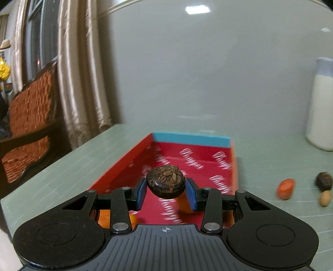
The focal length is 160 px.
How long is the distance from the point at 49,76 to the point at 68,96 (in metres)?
0.27

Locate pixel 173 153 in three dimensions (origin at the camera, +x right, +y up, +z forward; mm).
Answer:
(16, -19, 336)

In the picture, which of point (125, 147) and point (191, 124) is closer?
point (125, 147)

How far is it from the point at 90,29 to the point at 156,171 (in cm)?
67.4

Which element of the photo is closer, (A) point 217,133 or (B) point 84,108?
(A) point 217,133

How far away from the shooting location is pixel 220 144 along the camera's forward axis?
29.1cm

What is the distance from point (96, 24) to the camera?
1.554 feet

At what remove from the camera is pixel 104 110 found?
62.6cm

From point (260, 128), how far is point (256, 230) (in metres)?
0.51

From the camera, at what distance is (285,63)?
1.112ft

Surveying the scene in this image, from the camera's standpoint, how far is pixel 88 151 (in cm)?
41.5

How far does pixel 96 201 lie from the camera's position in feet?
0.28

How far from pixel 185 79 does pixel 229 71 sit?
0.512ft

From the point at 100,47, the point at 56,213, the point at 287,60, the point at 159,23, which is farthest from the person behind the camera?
the point at 100,47

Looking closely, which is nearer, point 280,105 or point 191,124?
point 280,105

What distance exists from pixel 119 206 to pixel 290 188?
246 mm

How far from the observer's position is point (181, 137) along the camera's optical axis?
318mm

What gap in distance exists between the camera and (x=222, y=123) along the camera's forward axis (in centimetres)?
51.9

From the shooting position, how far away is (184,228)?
0.06m

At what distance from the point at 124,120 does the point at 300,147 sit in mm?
688

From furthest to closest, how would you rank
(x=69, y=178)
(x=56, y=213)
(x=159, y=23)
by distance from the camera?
(x=159, y=23), (x=69, y=178), (x=56, y=213)

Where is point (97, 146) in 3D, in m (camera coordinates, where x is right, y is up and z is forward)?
(-0.204, -0.008, 0.437)

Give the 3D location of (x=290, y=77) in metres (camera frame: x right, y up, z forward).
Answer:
(0.405, 0.217, 0.349)
